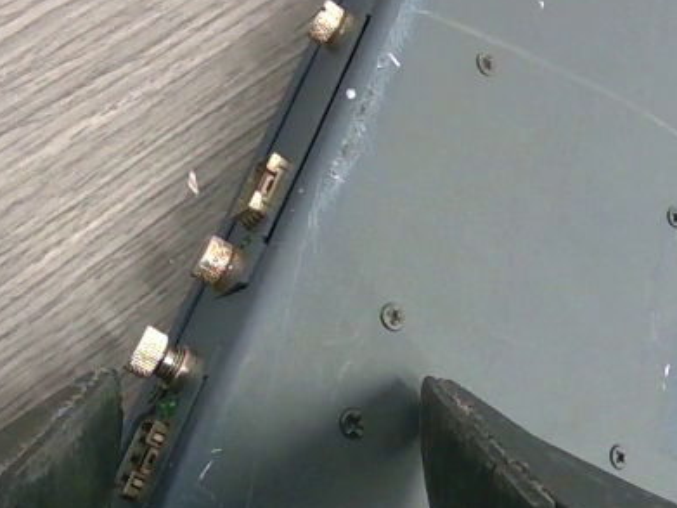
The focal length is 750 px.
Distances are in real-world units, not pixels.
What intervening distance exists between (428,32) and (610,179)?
61mm

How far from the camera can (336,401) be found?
0.14 metres

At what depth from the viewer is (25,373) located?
15.5cm

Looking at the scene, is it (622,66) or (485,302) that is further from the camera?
(622,66)

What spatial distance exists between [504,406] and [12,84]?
5.19 inches

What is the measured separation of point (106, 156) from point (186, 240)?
0.03m

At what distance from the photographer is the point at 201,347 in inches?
5.81

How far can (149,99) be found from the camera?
183 mm

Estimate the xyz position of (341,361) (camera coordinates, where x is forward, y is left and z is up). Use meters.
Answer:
(0.148, 0.000, -0.021)

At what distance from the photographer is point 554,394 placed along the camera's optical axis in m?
0.17

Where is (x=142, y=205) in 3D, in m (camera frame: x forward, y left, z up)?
(0.177, 0.047, 0.011)

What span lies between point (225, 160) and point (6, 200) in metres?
0.06

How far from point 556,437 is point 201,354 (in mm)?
83

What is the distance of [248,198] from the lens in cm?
15.7

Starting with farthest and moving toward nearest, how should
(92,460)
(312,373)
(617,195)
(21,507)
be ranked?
(617,195), (312,373), (92,460), (21,507)

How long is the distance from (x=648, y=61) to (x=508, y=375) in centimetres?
10.3

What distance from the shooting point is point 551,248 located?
18.1 cm

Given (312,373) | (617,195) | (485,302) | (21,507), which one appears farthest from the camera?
(617,195)

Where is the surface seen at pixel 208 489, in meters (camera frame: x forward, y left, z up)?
(0.130, 0.023, -0.042)

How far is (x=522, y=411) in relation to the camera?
0.547 feet

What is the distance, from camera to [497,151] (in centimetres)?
17.9

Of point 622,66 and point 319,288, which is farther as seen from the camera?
point 622,66

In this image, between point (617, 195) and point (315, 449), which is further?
point (617, 195)
